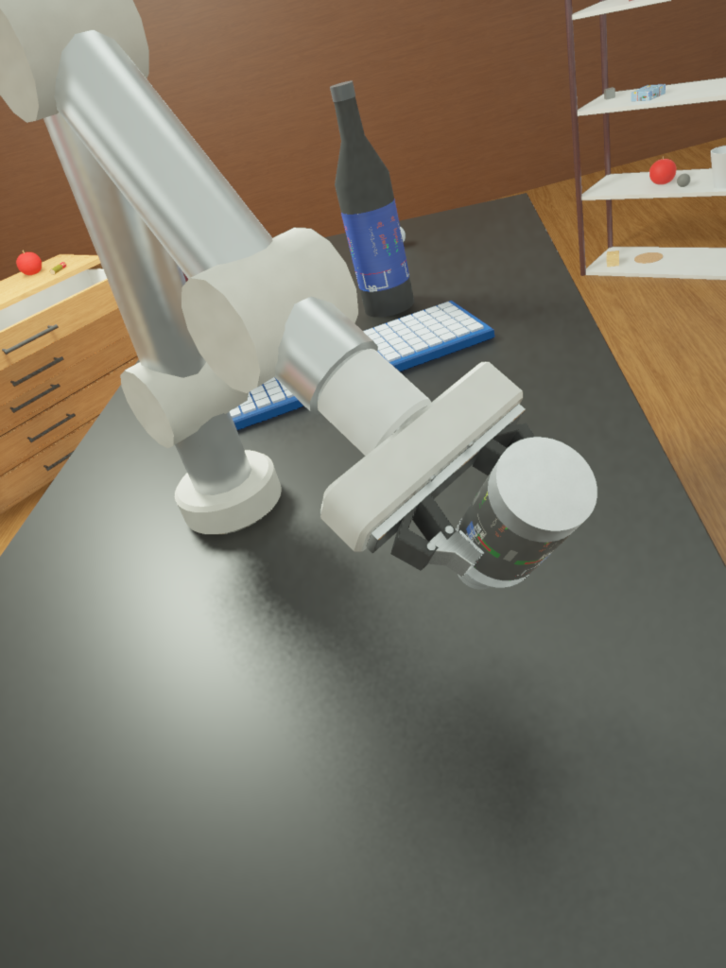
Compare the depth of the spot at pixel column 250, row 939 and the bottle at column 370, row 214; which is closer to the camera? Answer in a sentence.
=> The spot at pixel column 250, row 939 is closer to the camera.
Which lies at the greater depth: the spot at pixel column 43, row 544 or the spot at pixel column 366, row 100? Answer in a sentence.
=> The spot at pixel column 366, row 100 is deeper.
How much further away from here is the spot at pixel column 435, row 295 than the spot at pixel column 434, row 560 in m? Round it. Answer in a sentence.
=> The spot at pixel column 435, row 295 sits 0.66 m further back.
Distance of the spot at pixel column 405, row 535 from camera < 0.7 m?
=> yes
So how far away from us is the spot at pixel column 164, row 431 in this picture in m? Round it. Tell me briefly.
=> Depth: 0.63 m.
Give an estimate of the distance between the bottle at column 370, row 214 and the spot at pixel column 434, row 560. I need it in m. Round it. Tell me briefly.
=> Roughly 0.69 m.
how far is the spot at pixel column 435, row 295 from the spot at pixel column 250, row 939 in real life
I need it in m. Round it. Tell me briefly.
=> Looks like 0.88 m.
